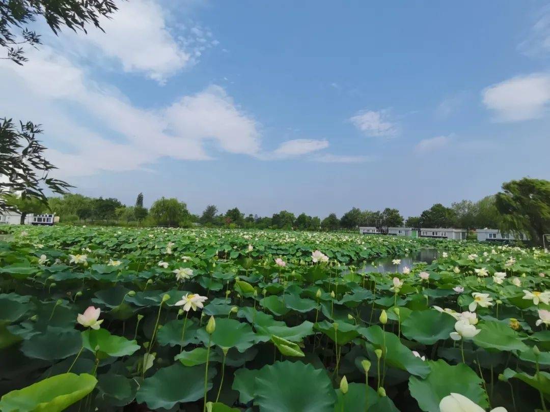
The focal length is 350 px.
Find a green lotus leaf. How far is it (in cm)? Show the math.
Pixel: (395, 351)
Opposite edges: (362, 327), (427, 375)
Size in the image = √((427 − 362)² + (375 − 327)²) = 81 px
Physical size ≈ 45.0 cm
Depth = focal length × physical size / size in the image = 350 × 45.0 / 81 = 194.4 cm
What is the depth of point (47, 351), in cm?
196.1
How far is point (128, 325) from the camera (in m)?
2.311
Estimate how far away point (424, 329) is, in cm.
211.8
